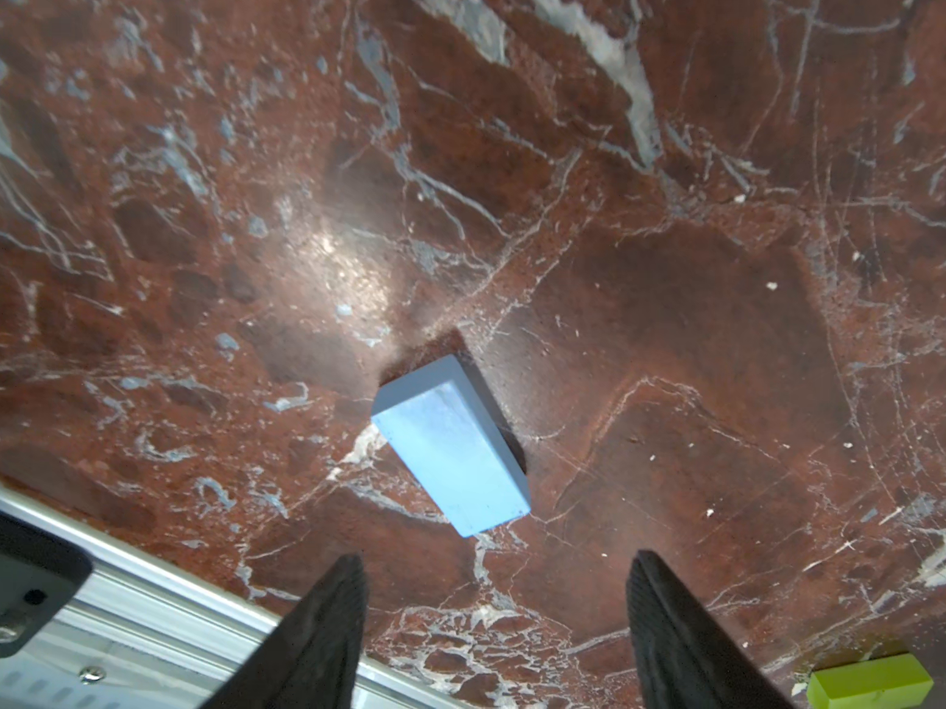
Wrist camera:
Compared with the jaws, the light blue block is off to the left.
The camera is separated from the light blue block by 5.1 inches.
